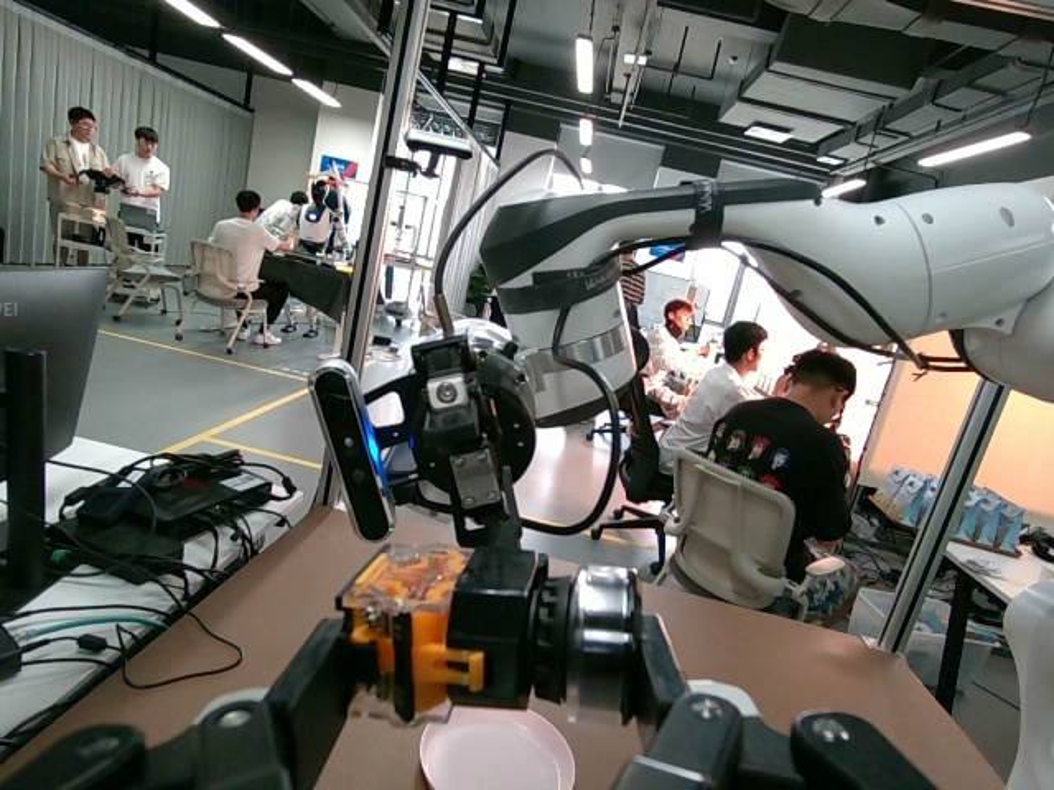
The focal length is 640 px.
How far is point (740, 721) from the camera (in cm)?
10.8
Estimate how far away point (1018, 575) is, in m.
2.080
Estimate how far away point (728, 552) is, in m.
2.028
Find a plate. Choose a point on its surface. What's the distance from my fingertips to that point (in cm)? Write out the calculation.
Where the fingertips would meet: at (492, 643), depth ≈ 16.4 cm
Plate: at (485, 749), depth ≈ 76.4 cm
Ahead = object depth - fingertip depth = 76.4 - 16.4 = 60.0 cm
Right of the fingertips ≈ -4.6 cm
Down from the fingertips ≈ 35.6 cm
Total distance = sqrt(ahead^2 + right^2 + down^2) = sqrt(60.0^2 + (-4.6)^2 + 35.6^2) = 69.9 cm
